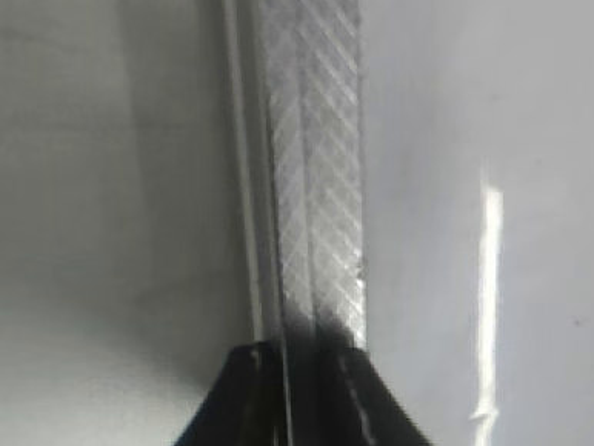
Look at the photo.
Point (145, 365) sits 11.5 cm from the camera.
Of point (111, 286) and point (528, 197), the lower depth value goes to point (111, 286).
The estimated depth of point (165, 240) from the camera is 11.0 cm.
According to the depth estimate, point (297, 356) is 11.3 cm from the camera.
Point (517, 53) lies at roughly 12.1 cm from the camera.
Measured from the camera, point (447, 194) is 12.5 cm away.
